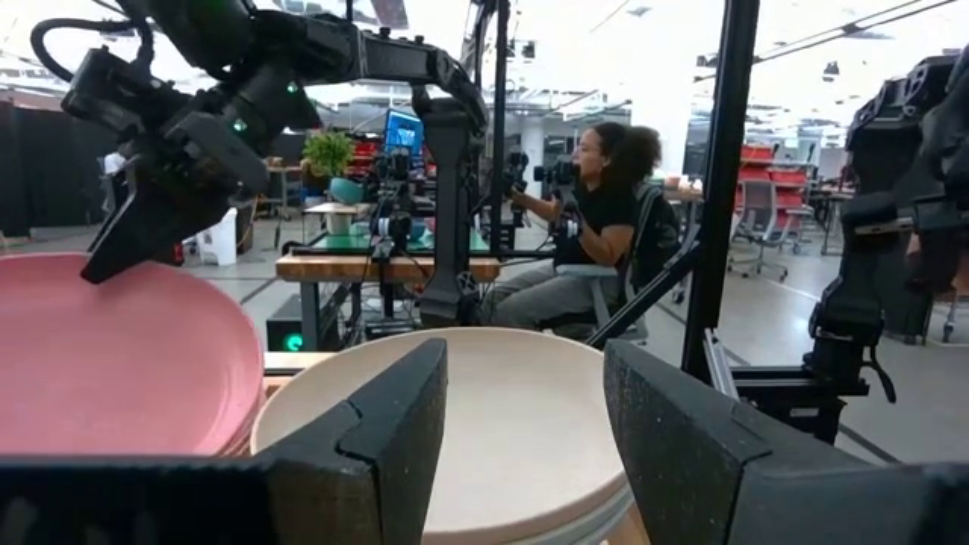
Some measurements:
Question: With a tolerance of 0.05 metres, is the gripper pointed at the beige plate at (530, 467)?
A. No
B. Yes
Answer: A

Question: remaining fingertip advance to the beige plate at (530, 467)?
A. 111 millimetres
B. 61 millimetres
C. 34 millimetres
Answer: A

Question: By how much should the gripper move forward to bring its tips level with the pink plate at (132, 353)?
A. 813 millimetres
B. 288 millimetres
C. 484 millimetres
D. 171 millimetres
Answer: D

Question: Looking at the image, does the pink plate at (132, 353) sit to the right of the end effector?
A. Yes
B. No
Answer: B

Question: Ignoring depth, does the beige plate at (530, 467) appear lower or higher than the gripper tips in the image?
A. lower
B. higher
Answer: A

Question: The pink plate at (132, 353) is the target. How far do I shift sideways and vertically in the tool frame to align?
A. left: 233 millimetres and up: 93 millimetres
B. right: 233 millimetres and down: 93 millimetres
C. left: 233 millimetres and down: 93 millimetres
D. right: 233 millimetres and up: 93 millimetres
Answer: C

